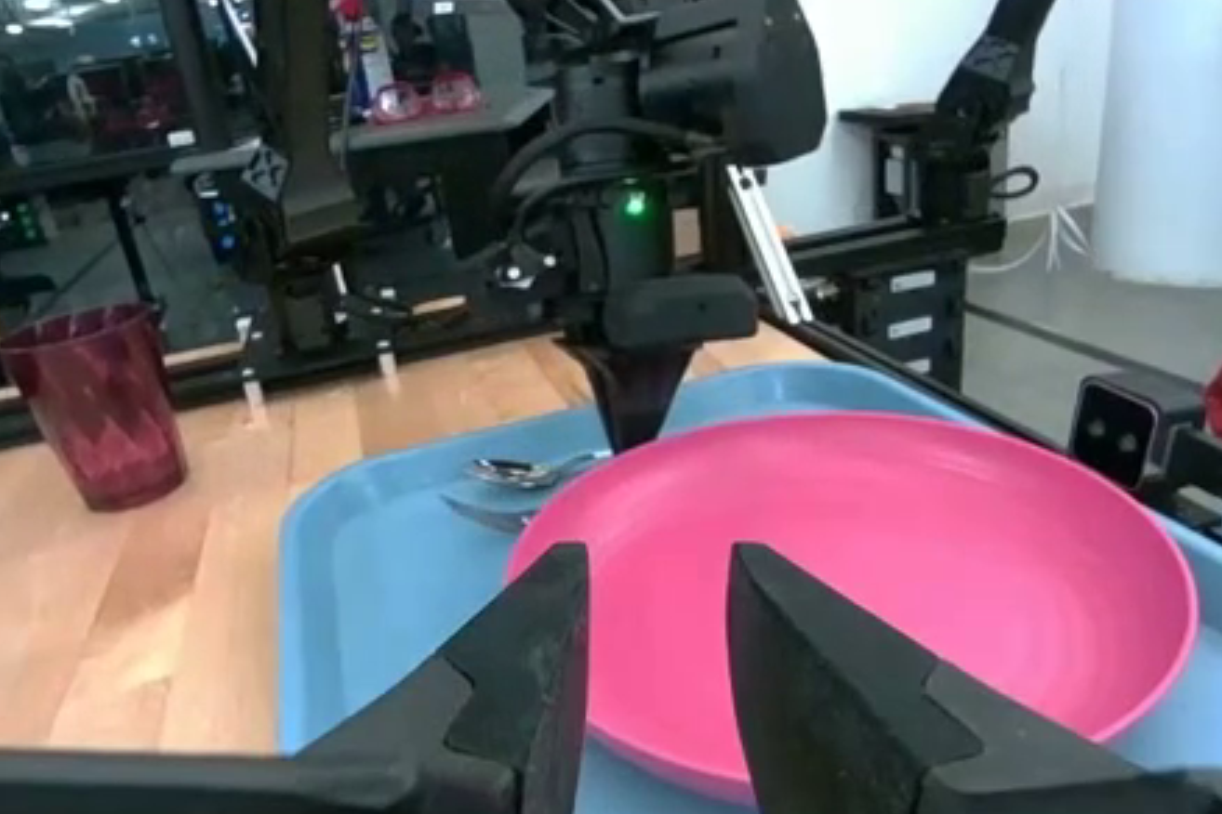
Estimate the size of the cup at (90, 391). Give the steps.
Actual size ≈ 12.6 cm
Endpoints: (74, 316), (115, 507)
Apparent size = sqrt((115 - 74)^2 + (507 - 316)^2) = 195 px
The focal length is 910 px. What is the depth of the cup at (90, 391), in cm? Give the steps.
Distance = focal length * actual size / apparent size = 910 * 12.6 / 195 = 58.8 cm
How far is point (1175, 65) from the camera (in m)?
3.223
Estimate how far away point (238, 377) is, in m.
0.745
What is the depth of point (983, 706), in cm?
6.5
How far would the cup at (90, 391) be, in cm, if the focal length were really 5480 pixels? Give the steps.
Distance = focal length * actual size / apparent size = 5480 * 12.6 / 195 = 354.1 cm
